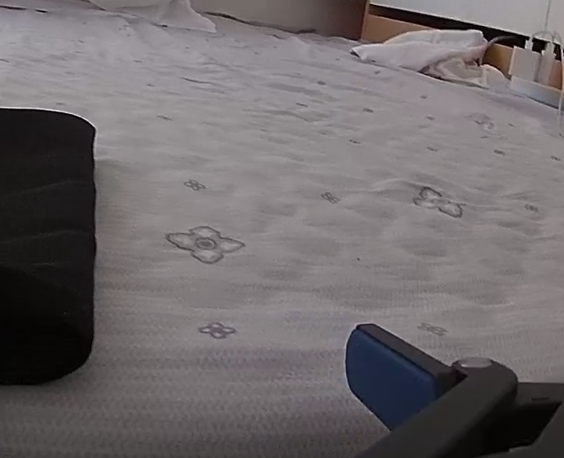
**Say the depth of the surface at x=250, y=280. I need it in centimeters.**
23.7

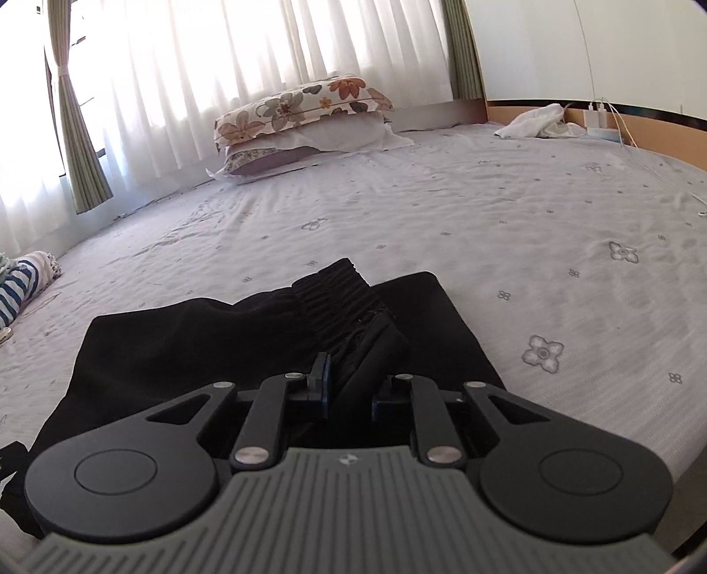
**Say the depth of the surface at x=286, y=201. I need it in centimeters.**
76.2

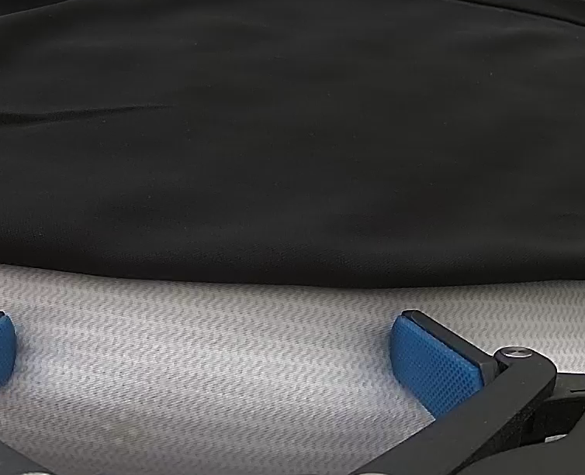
**Say the depth of the surface at x=122, y=314. I need it in centimeters.**
14.8

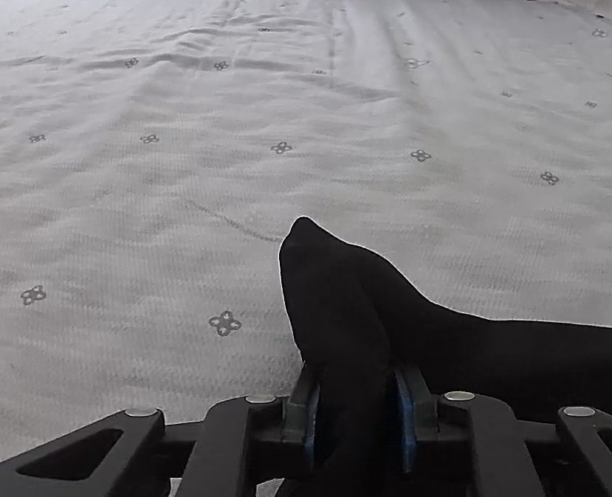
**Say the depth of the surface at x=489, y=54. I need it in centimeters.**
56.3

